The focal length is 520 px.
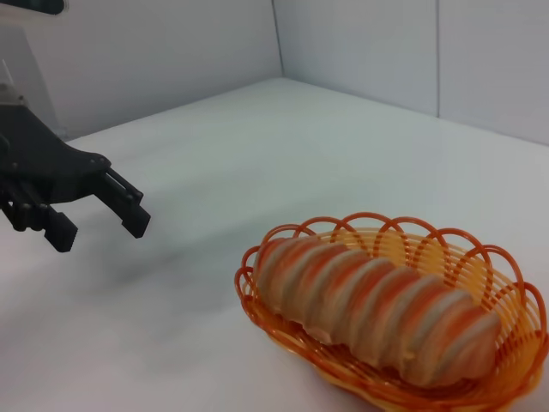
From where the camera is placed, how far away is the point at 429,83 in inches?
25.52

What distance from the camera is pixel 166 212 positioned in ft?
1.765

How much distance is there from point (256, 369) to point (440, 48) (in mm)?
454

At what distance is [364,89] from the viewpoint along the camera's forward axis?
0.771 metres

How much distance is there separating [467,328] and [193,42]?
2.464ft

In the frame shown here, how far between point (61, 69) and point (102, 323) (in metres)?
0.554

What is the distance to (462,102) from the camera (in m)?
0.611

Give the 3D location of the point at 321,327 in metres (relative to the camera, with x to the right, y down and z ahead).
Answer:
(0.023, 0.068, 0.292)

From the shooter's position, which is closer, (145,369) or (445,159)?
(145,369)

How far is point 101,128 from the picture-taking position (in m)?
0.866

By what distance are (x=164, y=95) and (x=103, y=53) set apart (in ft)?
0.381

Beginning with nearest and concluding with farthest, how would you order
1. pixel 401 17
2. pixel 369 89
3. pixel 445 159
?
pixel 445 159, pixel 401 17, pixel 369 89

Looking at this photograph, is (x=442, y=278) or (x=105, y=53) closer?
(x=442, y=278)

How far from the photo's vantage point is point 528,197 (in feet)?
1.482

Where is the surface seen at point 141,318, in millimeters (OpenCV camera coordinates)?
(-103, 82, 388)

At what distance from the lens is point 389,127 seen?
2.140 ft

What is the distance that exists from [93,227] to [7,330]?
0.507 ft

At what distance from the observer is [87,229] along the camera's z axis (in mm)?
532

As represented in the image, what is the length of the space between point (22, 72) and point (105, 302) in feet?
1.773

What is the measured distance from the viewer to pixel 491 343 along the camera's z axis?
266 mm

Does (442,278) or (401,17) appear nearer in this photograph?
(442,278)

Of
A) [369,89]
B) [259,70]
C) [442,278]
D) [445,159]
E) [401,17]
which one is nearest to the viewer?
[442,278]

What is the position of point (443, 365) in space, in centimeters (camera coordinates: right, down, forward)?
(8.0, 7.7, 25.6)
